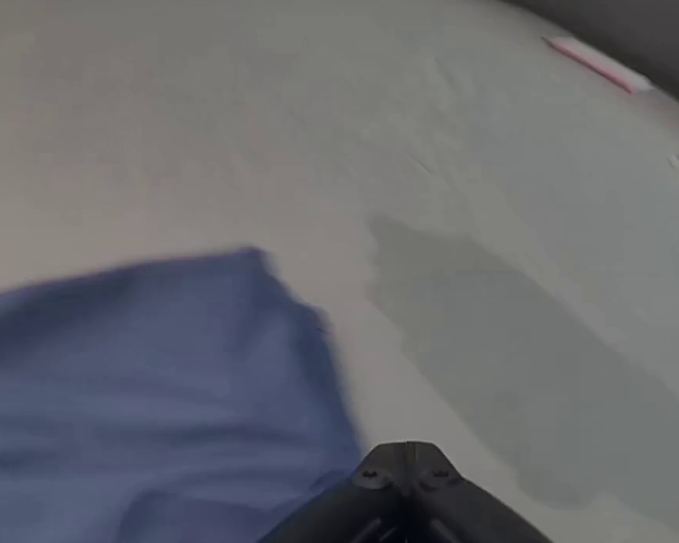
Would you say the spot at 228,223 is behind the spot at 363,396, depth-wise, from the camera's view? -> Yep.
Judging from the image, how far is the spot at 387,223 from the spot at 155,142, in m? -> Around 0.193 metres.
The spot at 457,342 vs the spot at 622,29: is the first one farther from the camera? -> Nope.
